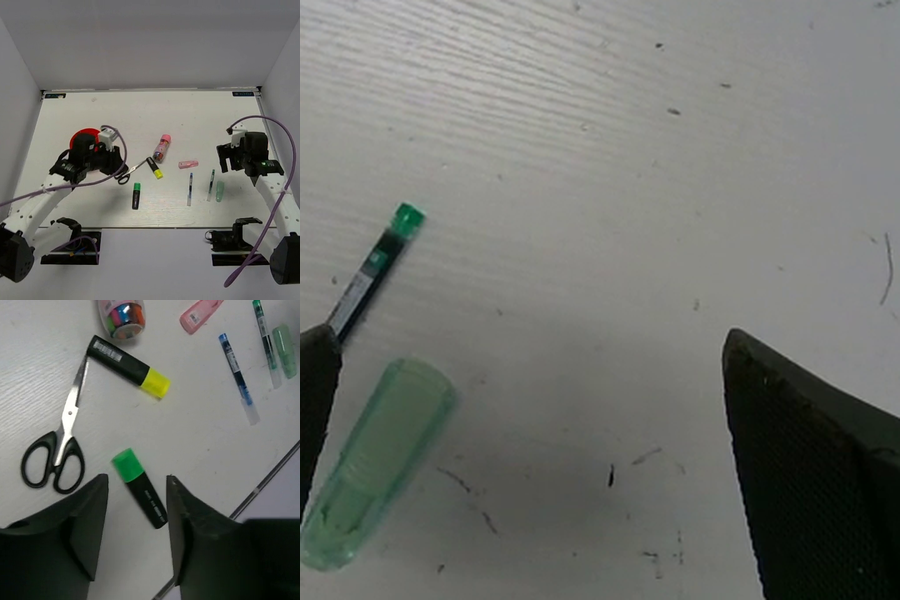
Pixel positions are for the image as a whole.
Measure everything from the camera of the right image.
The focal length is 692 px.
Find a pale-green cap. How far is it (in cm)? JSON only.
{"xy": [372, 463], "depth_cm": 24.8}
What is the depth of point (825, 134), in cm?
26.6
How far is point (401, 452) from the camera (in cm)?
24.8
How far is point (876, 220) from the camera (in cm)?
27.2
